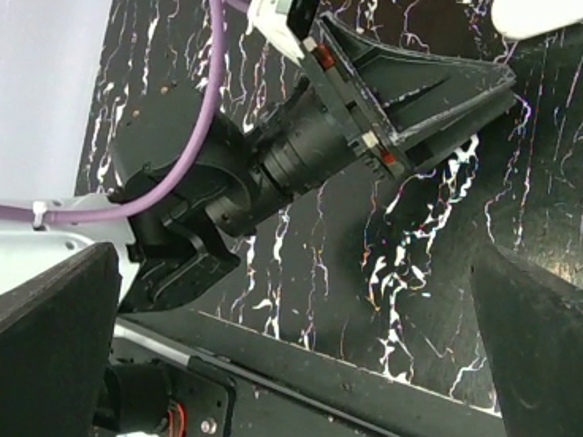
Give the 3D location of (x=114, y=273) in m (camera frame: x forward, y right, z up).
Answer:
(0.151, -0.042, -0.013)

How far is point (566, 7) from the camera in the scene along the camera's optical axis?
37.1cm

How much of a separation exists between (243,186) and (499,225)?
170 mm

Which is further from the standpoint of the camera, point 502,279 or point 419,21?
point 419,21

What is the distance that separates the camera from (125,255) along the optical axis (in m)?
0.374

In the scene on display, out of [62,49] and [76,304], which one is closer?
[76,304]

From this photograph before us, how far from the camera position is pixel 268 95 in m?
0.572

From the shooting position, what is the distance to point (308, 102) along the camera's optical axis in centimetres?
38.3

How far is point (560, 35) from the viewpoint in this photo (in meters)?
0.391

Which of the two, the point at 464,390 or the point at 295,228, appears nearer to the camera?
the point at 464,390

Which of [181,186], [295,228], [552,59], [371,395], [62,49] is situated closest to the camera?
[181,186]

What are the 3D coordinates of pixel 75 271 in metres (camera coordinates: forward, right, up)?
(0.126, -0.043, -0.011)

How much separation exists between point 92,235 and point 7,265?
0.158 feet

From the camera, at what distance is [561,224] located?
0.379m

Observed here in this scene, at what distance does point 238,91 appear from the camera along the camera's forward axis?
0.601 meters

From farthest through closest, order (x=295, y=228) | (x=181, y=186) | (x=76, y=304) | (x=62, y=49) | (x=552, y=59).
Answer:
(x=62, y=49) → (x=295, y=228) → (x=552, y=59) → (x=181, y=186) → (x=76, y=304)

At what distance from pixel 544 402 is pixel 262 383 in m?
0.447

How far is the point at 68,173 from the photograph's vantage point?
818 mm

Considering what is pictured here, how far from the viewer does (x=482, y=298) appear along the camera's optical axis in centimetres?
14.2

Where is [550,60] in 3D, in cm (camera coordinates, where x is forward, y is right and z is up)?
(39.4, 16.8, 10.2)

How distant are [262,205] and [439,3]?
0.686ft

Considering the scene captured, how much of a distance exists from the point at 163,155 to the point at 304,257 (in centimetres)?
20.8

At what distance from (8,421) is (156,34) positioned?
0.678 metres
